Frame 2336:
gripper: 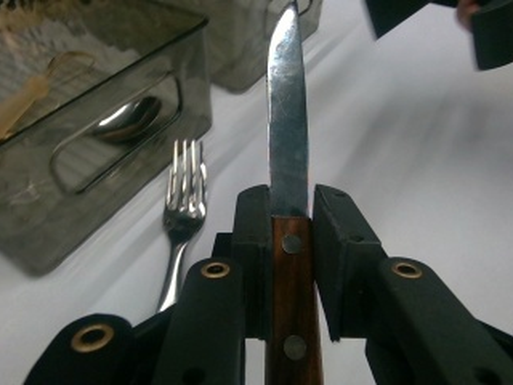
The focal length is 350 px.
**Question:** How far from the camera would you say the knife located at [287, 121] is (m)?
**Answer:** 0.105 meters or so.

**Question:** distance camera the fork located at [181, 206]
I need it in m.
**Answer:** 0.207 meters.

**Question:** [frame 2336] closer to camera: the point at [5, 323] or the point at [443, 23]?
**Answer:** The point at [5, 323] is nearer the lens.

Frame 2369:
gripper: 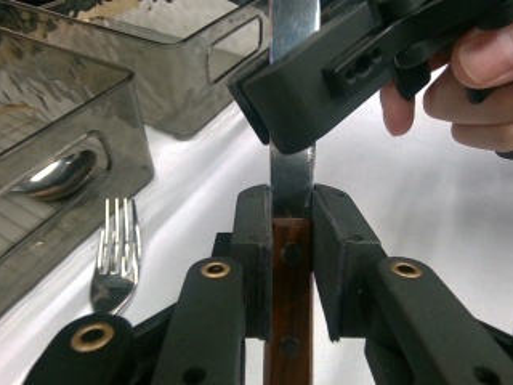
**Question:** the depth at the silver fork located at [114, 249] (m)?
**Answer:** 0.203 meters.

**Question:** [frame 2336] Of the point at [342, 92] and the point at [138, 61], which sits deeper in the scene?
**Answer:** The point at [342, 92] lies farther out.

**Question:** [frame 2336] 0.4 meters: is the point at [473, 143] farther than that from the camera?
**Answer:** No

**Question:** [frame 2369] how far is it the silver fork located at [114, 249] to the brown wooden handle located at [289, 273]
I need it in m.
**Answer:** Close to 0.146 meters.

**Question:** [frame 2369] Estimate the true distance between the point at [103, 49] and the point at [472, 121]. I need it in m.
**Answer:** About 0.236 meters, straight-line.

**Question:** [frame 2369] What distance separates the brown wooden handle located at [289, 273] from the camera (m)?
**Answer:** Roughly 0.089 meters.

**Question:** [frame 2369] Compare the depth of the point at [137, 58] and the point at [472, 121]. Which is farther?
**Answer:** Farther: the point at [137, 58]

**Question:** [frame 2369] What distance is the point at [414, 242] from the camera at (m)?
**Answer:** Its depth is about 0.211 meters.

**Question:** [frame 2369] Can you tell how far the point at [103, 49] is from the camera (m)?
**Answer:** 0.246 meters from the camera.

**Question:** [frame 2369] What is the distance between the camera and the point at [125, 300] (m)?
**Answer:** About 0.180 meters.

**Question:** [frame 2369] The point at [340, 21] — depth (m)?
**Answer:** About 0.094 meters from the camera.

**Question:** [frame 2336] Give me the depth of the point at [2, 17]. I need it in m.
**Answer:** 0.326 meters or so.

